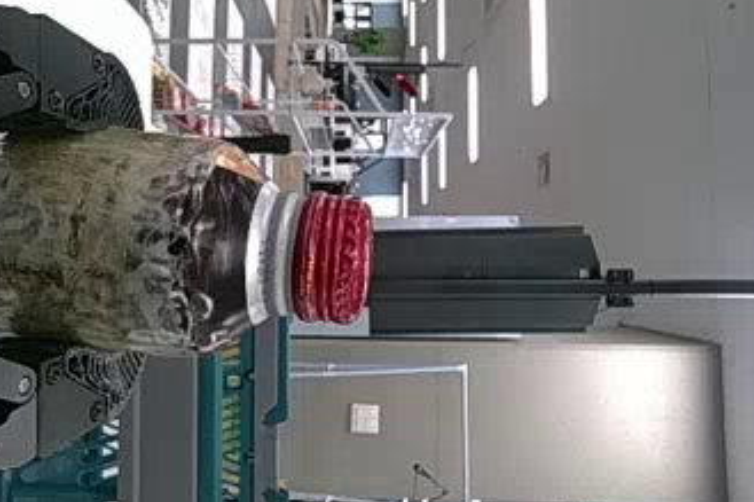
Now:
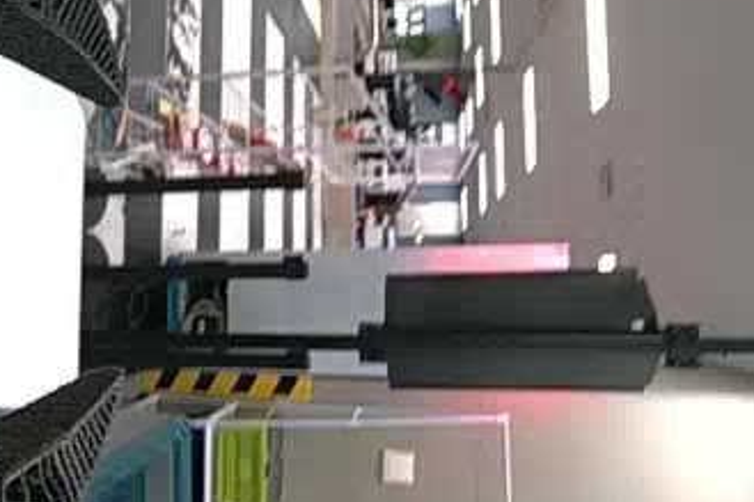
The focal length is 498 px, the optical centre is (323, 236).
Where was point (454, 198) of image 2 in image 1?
[396, 190]
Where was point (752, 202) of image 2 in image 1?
[667, 186]
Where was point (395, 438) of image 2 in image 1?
[362, 392]
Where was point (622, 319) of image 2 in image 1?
[572, 268]
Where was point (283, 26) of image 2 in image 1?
[242, 9]
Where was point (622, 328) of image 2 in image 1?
[572, 275]
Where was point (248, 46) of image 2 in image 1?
[212, 22]
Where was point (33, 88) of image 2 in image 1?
[125, 14]
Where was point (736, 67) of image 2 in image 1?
[657, 68]
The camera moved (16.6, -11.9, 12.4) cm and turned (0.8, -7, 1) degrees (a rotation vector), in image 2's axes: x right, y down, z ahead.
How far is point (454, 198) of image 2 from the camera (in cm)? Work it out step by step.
Same point in image 1: (396, 190)
Lens distortion: small
Without the rotation = (396, 190) rotated by (-0.8, 7, -1) degrees = (459, 194)
Shift in x = 459 − 454 = 5 px, too small to triangulate
Depth ≈ 1181.0 cm
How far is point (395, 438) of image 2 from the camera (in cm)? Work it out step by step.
Same point in image 1: (362, 392)
Lens distortion: small
Without the rotation = (362, 392) rotated by (-0.8, 7, -1) degrees = (427, 401)
Shift in y = 401 − 438 = -37 px
Pixels from centre = 401 − 236 = 165 px
Depth = (focal length × move down − pixels from centre × move ahead) ÷ shift = (498 × (-11.9) − 165 × 12.4) ÷ (-37) = (-5926.2 − 2046) ÷ (-37) = -7972.2 ÷ (-37) = 215.5 cm
